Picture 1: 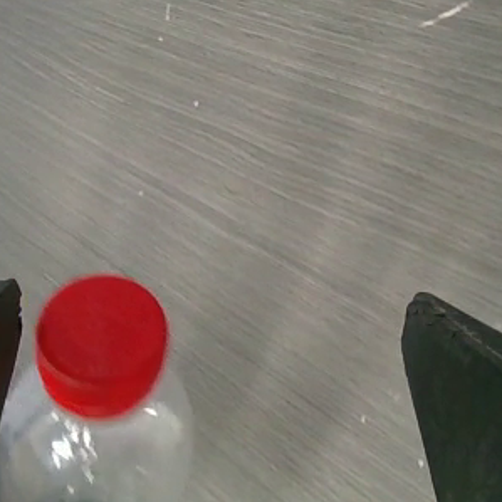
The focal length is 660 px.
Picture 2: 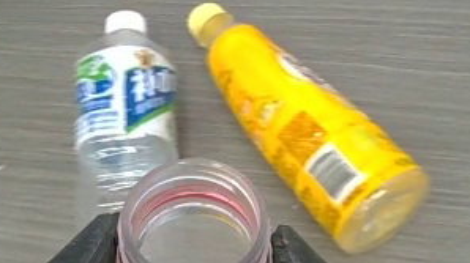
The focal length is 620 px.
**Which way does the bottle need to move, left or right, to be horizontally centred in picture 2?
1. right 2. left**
2. left

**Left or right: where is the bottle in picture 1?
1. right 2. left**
2. left

